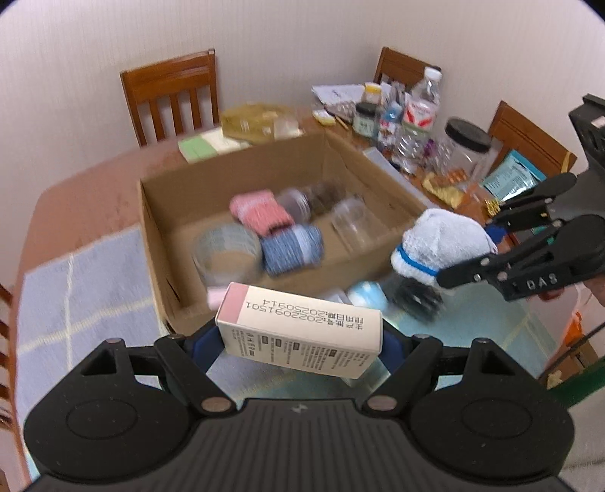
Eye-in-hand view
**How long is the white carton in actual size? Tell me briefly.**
Best guess, 0.075 metres.

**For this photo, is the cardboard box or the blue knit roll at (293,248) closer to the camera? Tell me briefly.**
That's the blue knit roll.

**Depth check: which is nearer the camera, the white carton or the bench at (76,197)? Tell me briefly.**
It's the white carton.

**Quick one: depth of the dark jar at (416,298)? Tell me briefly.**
I'd say 0.295 metres.

